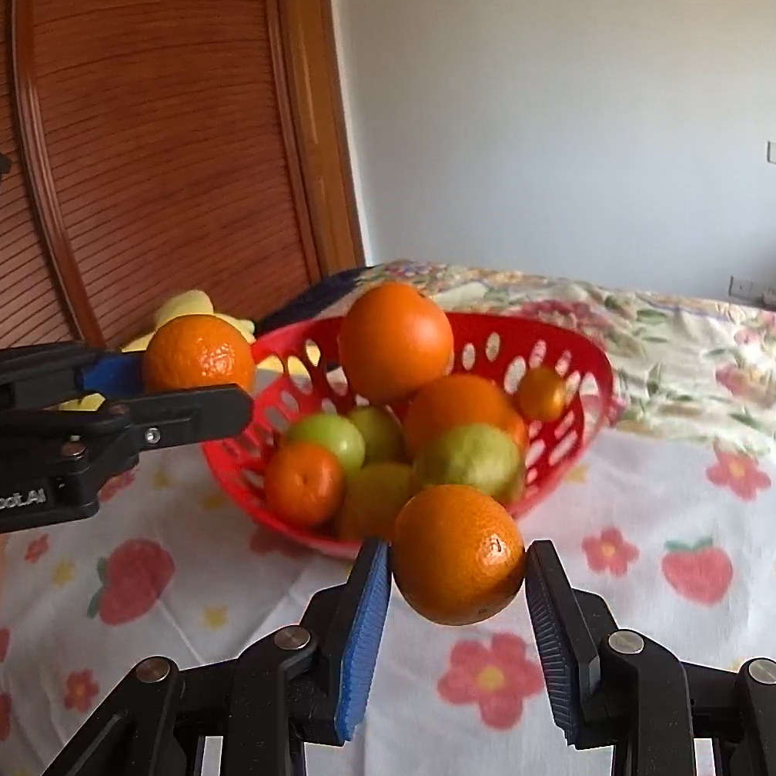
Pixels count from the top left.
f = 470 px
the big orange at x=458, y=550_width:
3.3 centimeters.
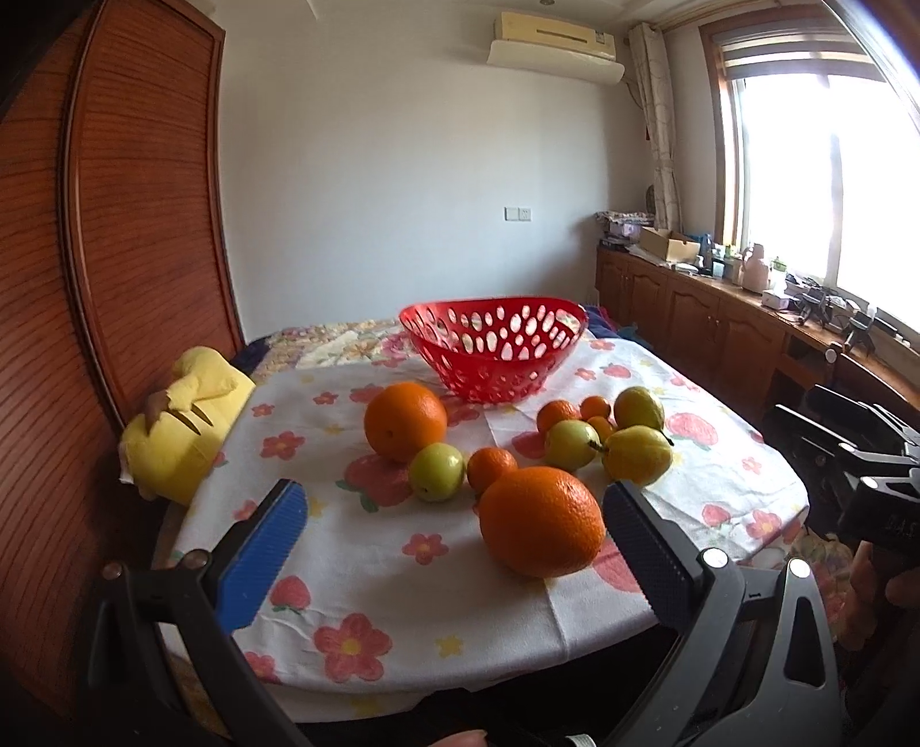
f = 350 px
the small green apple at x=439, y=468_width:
4.8 centimeters.
